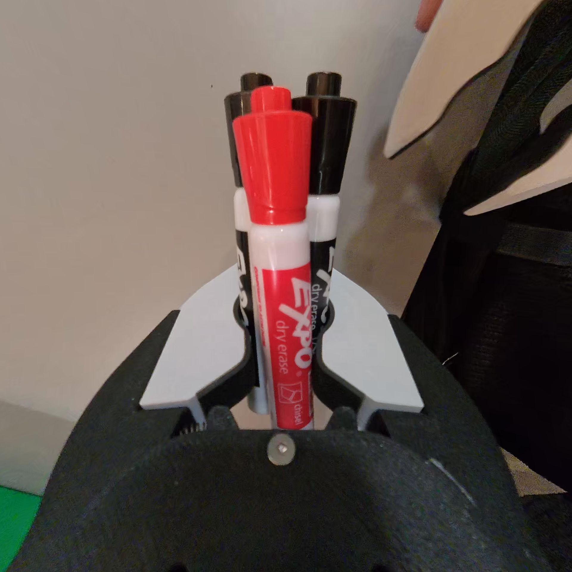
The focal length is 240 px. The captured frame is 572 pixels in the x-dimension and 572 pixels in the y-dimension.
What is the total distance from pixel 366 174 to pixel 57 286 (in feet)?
0.722

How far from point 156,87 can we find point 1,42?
0.271 ft

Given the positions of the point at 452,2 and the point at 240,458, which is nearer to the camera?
the point at 240,458

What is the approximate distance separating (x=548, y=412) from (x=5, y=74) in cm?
40.8

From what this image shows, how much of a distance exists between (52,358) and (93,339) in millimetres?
36

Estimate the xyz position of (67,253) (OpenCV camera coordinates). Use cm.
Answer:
(-14.6, -2.2, 16.0)

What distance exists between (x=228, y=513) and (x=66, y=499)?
3.3cm

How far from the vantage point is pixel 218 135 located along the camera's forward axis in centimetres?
14.4

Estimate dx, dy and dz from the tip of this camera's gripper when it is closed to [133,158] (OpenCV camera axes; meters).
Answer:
(-0.091, -0.069, 0.002)

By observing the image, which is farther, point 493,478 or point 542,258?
point 542,258

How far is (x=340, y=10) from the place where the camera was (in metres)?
0.130

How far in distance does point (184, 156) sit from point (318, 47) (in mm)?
97

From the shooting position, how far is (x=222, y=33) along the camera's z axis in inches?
5.17

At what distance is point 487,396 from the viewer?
211 mm

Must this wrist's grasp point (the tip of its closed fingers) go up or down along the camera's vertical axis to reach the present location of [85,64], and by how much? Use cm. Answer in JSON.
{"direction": "up", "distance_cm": 11.4}

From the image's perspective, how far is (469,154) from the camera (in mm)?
149

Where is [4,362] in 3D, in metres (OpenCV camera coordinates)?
(-0.210, 0.057, 0.179)

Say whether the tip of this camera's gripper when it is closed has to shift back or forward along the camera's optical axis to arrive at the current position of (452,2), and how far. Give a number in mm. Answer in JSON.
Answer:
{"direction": "back", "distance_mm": 73}

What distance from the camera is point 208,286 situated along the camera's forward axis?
0.110m

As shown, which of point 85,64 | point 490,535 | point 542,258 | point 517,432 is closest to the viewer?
point 490,535

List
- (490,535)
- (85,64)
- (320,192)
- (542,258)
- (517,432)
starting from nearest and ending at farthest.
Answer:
(490,535) < (320,192) < (85,64) < (542,258) < (517,432)

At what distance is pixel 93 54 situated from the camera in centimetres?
13.2

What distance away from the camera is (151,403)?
0.206ft

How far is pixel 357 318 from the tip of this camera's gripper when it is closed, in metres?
0.065

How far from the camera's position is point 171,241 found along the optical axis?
0.523 ft

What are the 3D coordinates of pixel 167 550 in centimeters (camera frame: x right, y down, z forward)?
(-1.9, 4.2, 3.8)

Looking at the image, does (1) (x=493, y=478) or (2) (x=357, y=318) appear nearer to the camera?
(1) (x=493, y=478)
